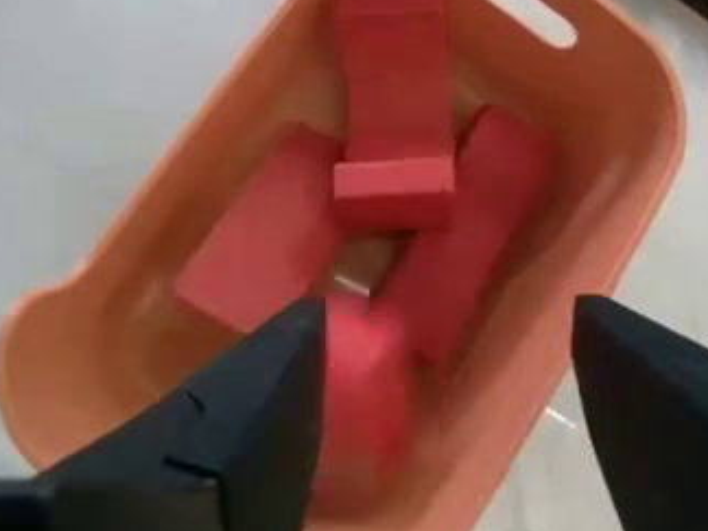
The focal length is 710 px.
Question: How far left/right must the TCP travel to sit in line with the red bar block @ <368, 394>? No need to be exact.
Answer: Left 2 centimeters

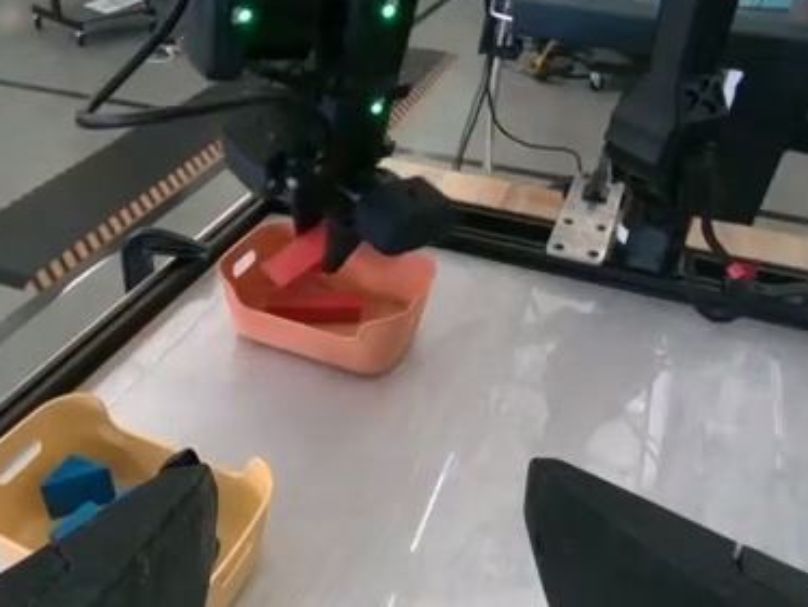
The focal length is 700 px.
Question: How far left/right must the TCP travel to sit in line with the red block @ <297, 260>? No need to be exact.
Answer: Left 2 centimeters

